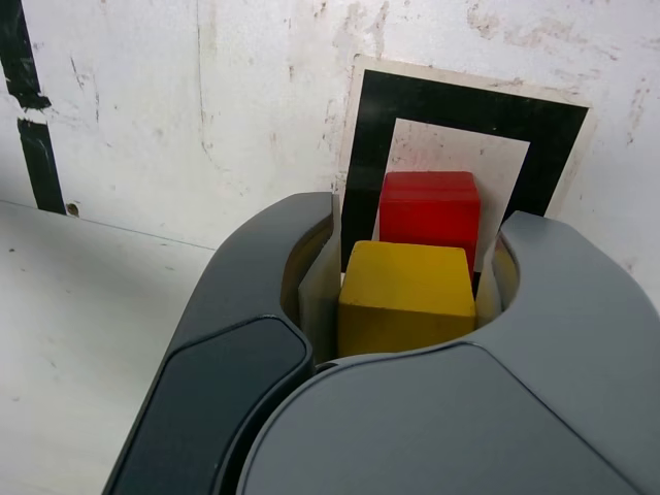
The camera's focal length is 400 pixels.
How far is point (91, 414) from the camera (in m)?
0.340
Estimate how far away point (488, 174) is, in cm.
19.0
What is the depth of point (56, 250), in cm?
26.4
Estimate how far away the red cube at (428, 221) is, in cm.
15.8
